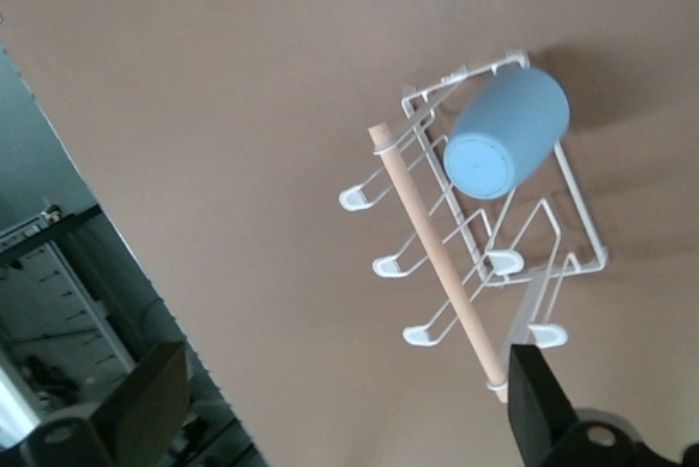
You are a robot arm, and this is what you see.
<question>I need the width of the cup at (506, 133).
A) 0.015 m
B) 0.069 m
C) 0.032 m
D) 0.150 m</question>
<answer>B)</answer>
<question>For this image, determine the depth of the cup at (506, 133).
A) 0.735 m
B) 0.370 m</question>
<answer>B)</answer>
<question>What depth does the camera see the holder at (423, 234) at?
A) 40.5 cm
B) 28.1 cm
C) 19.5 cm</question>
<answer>A)</answer>
